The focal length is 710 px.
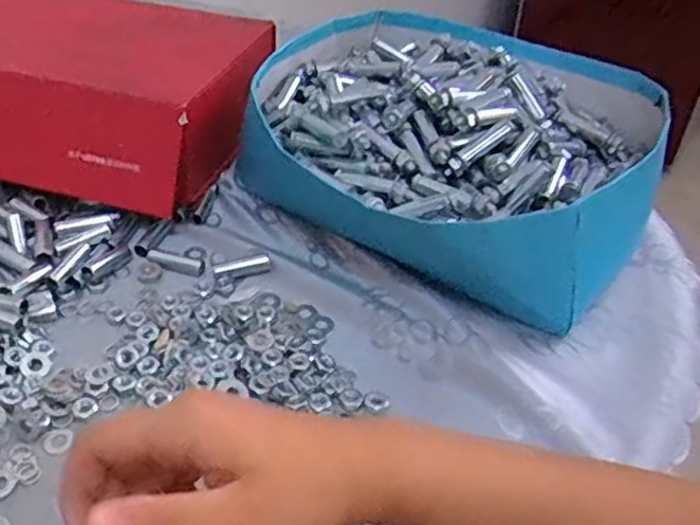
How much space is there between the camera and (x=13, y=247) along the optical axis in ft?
1.556

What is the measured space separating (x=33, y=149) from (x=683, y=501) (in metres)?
0.463

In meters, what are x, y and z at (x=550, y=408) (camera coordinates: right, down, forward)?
(0.116, 0.084, 0.412)

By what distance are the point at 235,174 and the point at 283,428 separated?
34.4cm

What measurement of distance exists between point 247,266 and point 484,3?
2.062 metres

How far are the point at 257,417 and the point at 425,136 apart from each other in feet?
0.922

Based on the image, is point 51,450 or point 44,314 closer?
point 51,450

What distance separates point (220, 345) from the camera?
430 millimetres

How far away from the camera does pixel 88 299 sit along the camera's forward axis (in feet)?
1.516

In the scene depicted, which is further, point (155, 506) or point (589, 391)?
point (589, 391)

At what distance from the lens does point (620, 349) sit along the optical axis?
46.3 cm

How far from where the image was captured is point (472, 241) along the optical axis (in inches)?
16.44

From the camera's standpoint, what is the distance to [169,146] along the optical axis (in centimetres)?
48.9

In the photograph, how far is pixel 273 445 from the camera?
0.257 metres

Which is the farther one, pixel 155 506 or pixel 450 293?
pixel 450 293

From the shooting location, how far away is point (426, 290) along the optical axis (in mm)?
472

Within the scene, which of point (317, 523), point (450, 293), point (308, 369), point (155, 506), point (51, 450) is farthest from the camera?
point (450, 293)

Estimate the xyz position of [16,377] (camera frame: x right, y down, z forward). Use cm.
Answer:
(-19.3, 6.7, 40.1)

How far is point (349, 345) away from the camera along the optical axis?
44.3 cm

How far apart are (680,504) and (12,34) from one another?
23.11 inches

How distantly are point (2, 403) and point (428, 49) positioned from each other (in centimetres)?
41.5

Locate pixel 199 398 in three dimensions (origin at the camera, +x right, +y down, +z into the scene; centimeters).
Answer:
(-5.7, 5.2, 26.5)

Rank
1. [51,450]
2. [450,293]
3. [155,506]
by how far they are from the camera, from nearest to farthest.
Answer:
[155,506] < [51,450] < [450,293]
